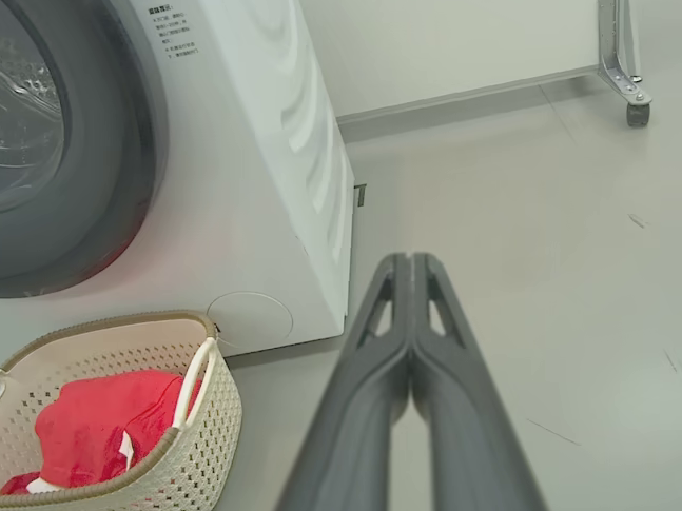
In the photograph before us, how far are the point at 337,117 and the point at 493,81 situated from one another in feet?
1.154

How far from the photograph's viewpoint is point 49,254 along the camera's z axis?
585 mm

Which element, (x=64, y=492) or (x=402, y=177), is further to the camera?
(x=402, y=177)

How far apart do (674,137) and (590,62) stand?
0.910 feet

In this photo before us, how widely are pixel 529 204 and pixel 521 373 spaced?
0.363 meters

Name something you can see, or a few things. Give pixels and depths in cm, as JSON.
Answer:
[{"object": "washing machine", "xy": [242, 105], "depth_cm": 51.4}]

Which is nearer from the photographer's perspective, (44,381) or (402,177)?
(44,381)

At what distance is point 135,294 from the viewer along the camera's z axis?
2.126ft

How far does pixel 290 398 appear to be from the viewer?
668 millimetres

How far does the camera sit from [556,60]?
41.99 inches

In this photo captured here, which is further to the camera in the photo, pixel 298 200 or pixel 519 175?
pixel 519 175

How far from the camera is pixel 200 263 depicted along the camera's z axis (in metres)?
0.621

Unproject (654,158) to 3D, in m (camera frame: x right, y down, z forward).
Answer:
(0.544, -0.171, 0.855)

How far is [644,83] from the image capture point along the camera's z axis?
108.5 centimetres

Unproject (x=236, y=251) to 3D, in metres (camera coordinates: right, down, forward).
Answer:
(-0.120, -0.005, 0.609)

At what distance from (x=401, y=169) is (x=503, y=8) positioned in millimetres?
378

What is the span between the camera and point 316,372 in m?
0.687

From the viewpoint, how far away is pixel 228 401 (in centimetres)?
60.3
